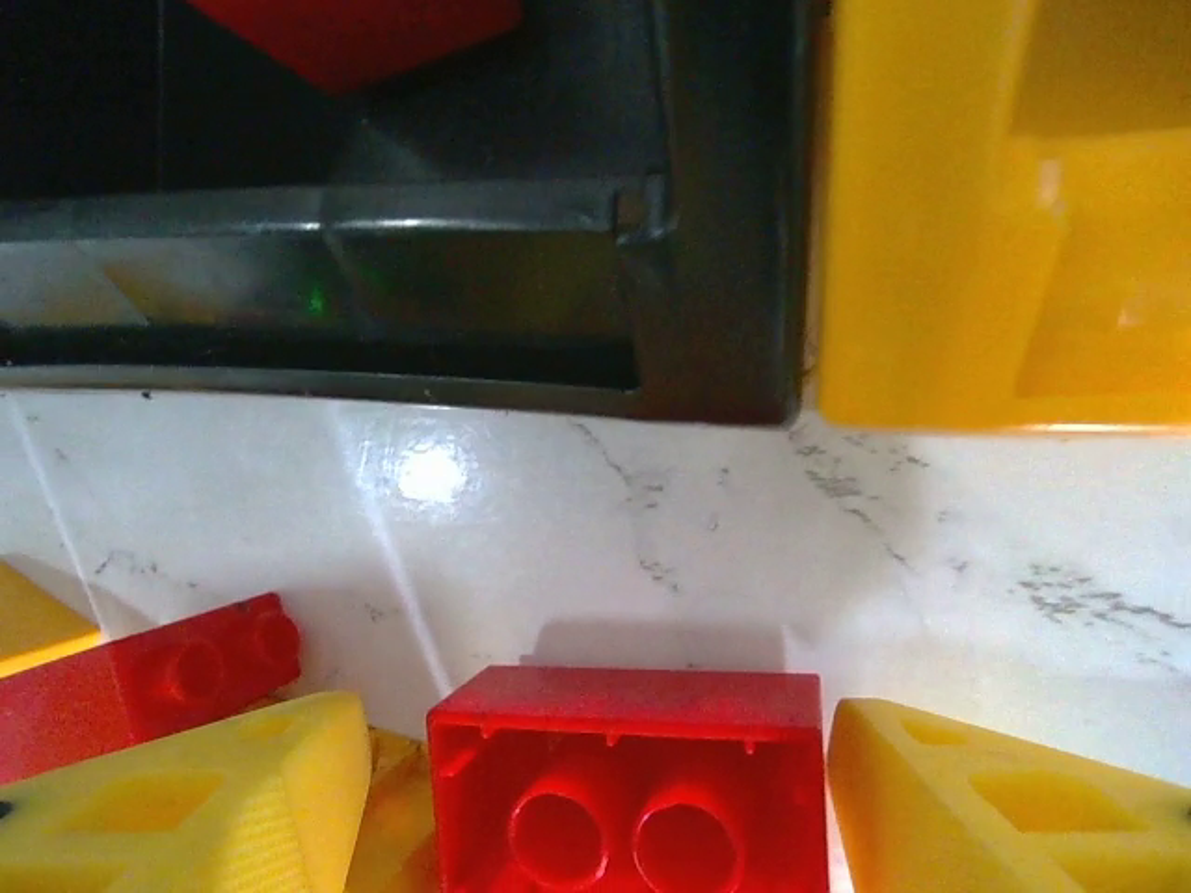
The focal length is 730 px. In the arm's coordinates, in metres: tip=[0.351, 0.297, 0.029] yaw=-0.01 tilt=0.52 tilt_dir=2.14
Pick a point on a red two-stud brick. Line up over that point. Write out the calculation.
Red two-stud brick: pixel (628, 793)
Going straight down, the gripper lands at: (599, 735)
Gap right in the picture ≈ 0.005 m
Gap up in the picture ≈ -0.005 m
Picture right, in the arm's axes = (cos(yaw), sin(yaw)) = (cos(-0.01), sin(-0.01)) = (1.000, -0.010)
Picture up, in the arm's axes = (-sin(yaw), cos(yaw)) = (0.010, 1.000)
Move = gap right · picture right + gap up · picture up = 0.005 · (1.000, -0.010) + (-0.005) · (0.010, 1.000) = (0.005, -0.005) m
Goal = tip + move = (0.351, 0.297) + (0.005, -0.005) = (0.356, 0.292) m
Distance to move = √(0.005² + (-0.005)²) = 0.007 m
Lined up before the move (within 0.02 m)? 0.007 < 0.02, so yes
